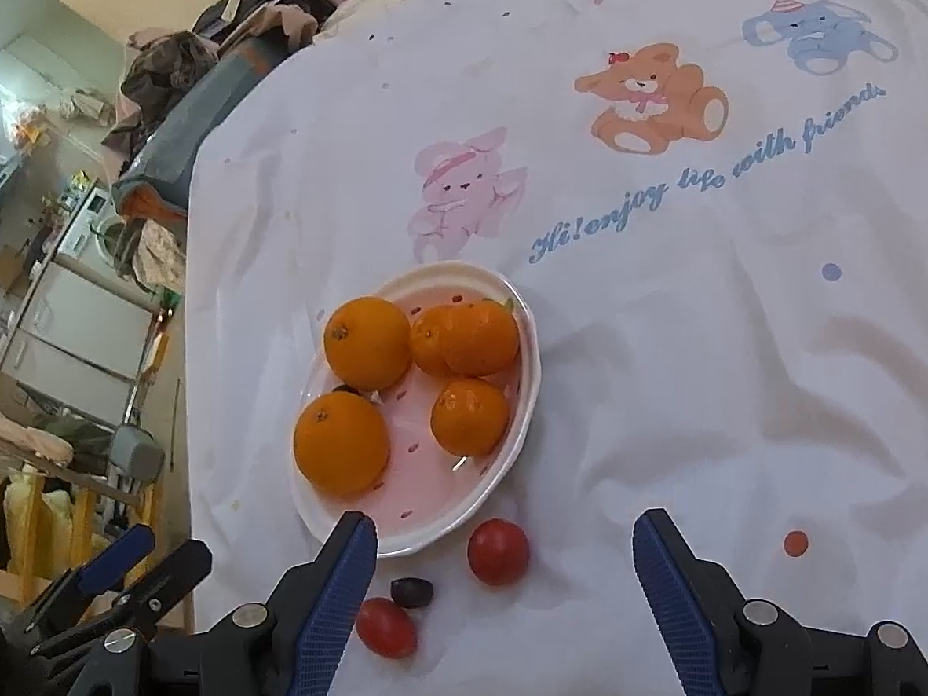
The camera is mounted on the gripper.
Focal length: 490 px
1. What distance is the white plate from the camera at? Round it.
about 28 centimeters
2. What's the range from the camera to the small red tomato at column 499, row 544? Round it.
about 22 centimeters
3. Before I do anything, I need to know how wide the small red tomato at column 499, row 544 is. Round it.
about 3 centimeters
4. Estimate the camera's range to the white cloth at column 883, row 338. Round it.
about 17 centimeters
